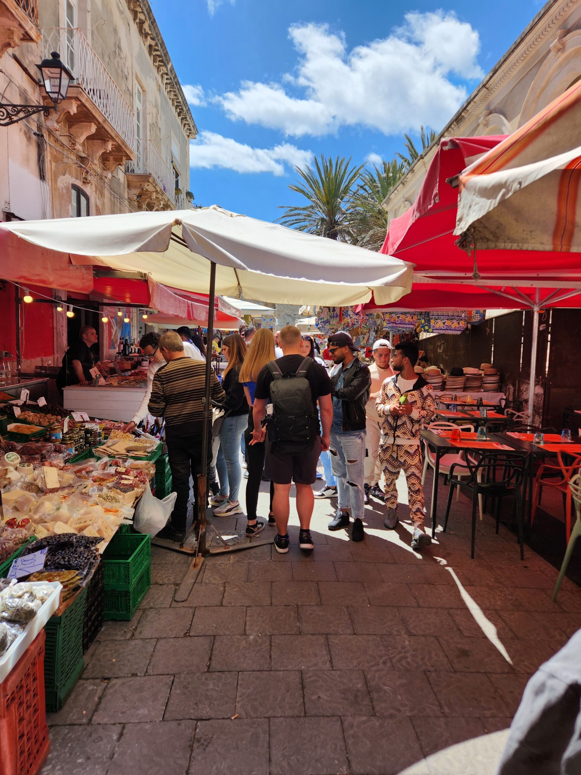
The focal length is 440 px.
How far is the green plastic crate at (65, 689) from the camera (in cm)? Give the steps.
Opposite edges: (80, 658), (48, 712)
True size ≈ 32.8 cm
Size in the image = √((80 - 48)² + (712 - 658)²) = 63 px
Distance from the camera = focal length · true size / size in the image = 440 · 32.8 / 63 = 229.1 cm
